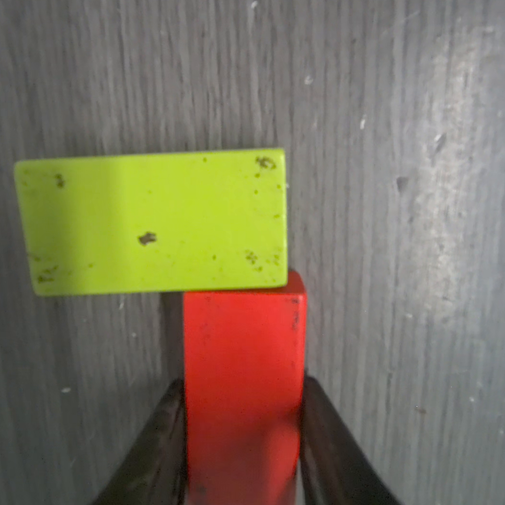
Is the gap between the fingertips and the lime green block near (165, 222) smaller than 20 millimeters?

nope

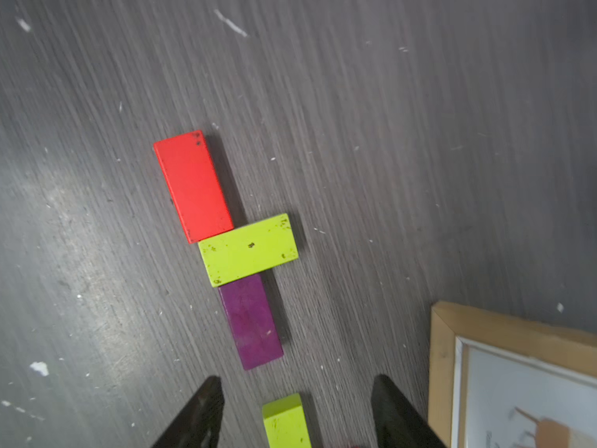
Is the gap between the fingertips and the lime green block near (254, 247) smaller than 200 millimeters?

yep

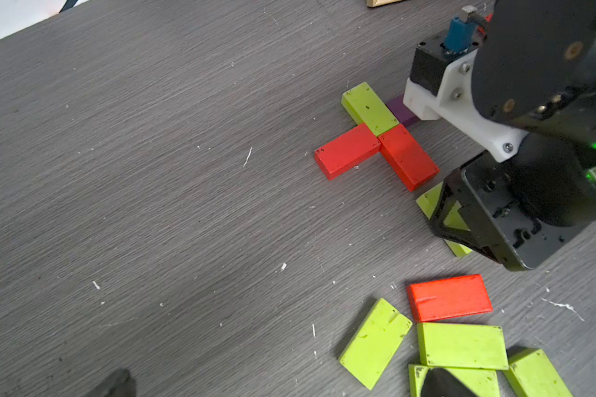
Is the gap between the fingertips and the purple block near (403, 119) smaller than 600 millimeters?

yep

